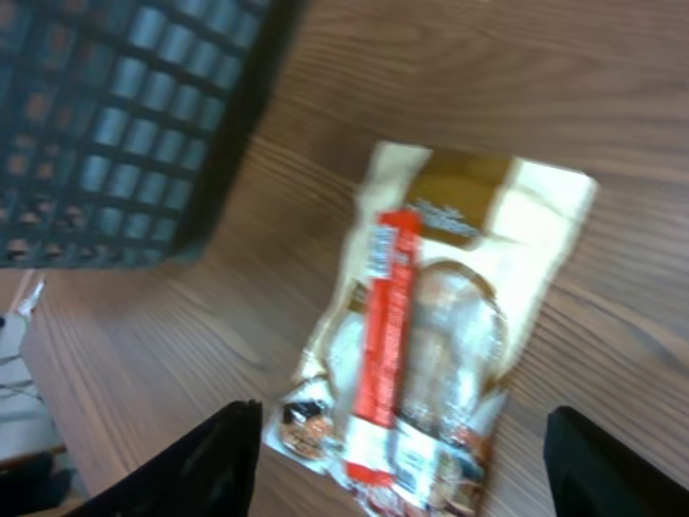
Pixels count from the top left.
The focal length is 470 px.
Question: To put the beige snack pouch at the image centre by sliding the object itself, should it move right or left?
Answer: left

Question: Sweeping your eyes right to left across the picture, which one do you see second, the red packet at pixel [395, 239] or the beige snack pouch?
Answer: the red packet

